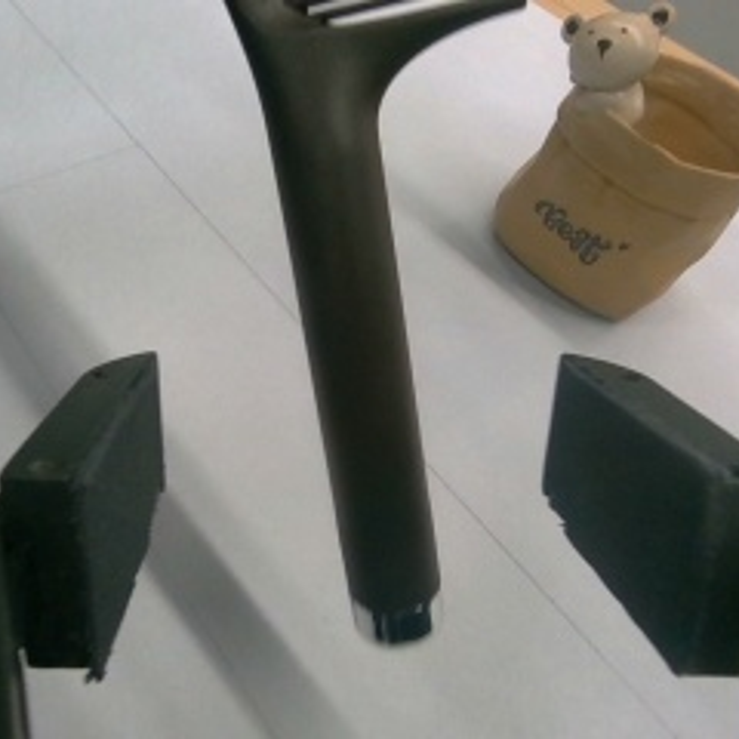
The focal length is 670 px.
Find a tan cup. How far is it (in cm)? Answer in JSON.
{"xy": [623, 198], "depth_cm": 23.8}
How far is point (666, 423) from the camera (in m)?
0.078
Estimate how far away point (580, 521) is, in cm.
9.4
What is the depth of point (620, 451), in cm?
8.4
